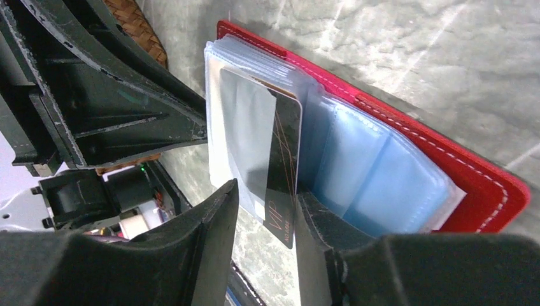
### Distance, please: fingertips to the red holder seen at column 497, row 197.
It measures 9.9 cm.

